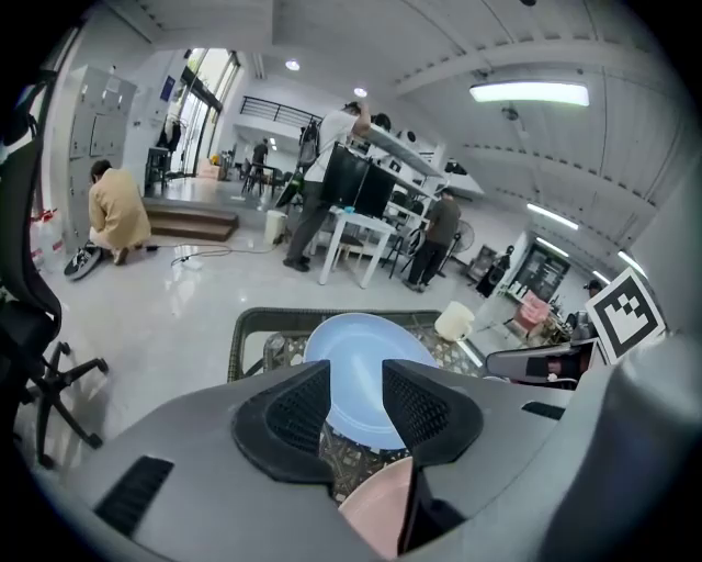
<question>Looking at this photo, what's the depth of the spot at 497,312?
A. 17.9 feet B. 10.2 feet</question>
<answer>B</answer>
<question>Looking at this photo, what's the depth of the spot at 291,227?
A. 15.2 feet B. 5.3 feet C. 10.7 feet D. 7.5 feet</question>
<answer>D</answer>
<question>Looking at this photo, what's the depth of the spot at 315,280?
A. 11.7 feet B. 2.6 feet C. 1.2 feet D. 5.5 feet</question>
<answer>D</answer>
<question>Looking at this photo, what's the depth of the spot at 432,324?
A. 0.8 feet B. 6.6 feet C. 3.3 feet D. 1.6 feet</question>
<answer>D</answer>
<question>Looking at this photo, what's the depth of the spot at 377,417?
A. 1.6 feet B. 1.0 feet C. 0.7 feet D. 0.4 feet</question>
<answer>C</answer>
<question>Looking at this photo, what's the depth of the spot at 234,243?
A. 10.4 feet B. 5.6 feet</question>
<answer>B</answer>
